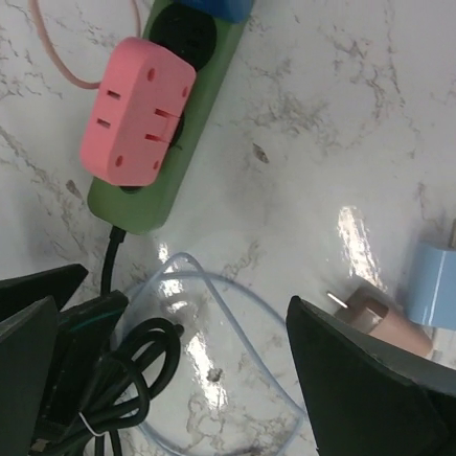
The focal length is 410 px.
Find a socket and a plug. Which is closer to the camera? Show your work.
Socket: pixel (181, 28), depth ≈ 21.3 cm
Plug: pixel (146, 84), depth ≈ 17.6 cm
Compare the depths: 17.6 < 21.3
Closer: plug
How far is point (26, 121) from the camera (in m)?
0.283
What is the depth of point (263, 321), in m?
0.267
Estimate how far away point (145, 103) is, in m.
0.182
